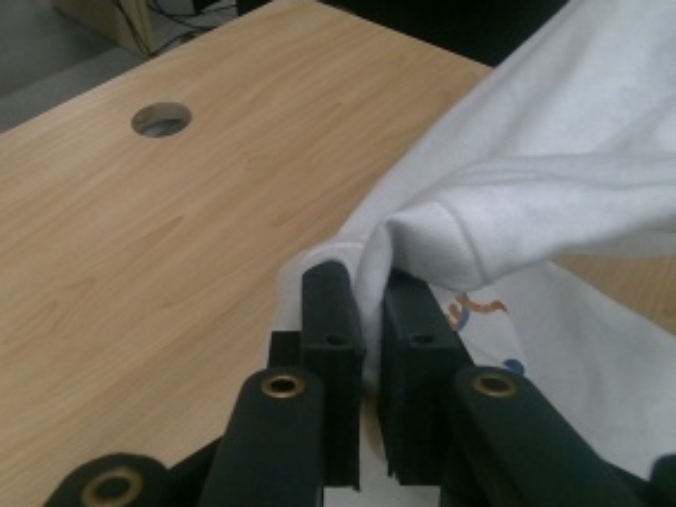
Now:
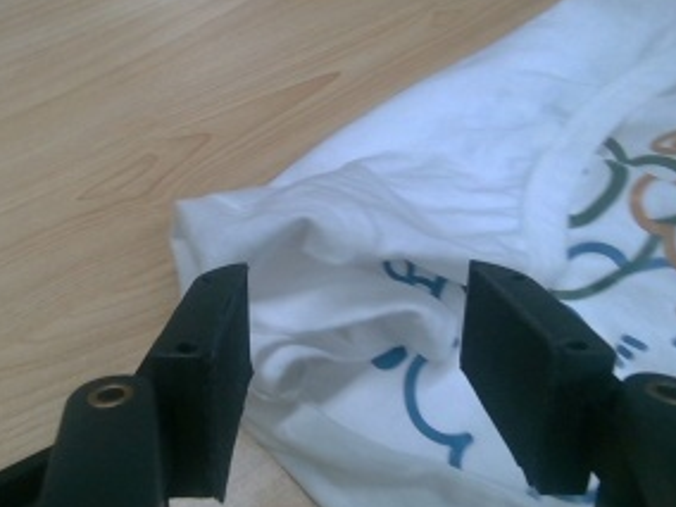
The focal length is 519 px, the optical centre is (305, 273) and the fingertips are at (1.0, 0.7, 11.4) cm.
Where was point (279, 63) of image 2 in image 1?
[140, 216]
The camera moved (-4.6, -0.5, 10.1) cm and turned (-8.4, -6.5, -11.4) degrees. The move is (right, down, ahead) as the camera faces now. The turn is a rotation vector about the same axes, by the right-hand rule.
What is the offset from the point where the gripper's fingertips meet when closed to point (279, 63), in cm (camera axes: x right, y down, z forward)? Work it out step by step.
Same point in image 1: (140, 216)
Lens distortion: small
With the camera's turn undone = (140, 216) rotated by (8.4, 6.5, 11.4) degrees = (220, 114)
Shift in x = 220 - 279 = -59 px
Pixels from centre = 220 - 305 = -85 px
Depth = (focal length * move right - pixels from centre * move ahead) / shift = (519 * (-4.6) - (-85) * 10.1) / (-59) = (-2387.4 - (-858.5)) / (-59) = -1528.9 / (-59) = 25.9 cm
Right of the camera = (x - centre x) * depth / focal length = (279 - 305) * 25.9 / 519 = -1.3 cm
Down from the camera = (y - centre y) * depth / focal length = (63 - 273) * 25.9 / 519 = -10.5 cm
From the fingertips = (right, down, depth) - fingertips = (-1.3, -10.5, 25.9) - (1.0, 0.7, 11.4) = (-2.3, -11.2, 14.5) cm
Between the fingers? no
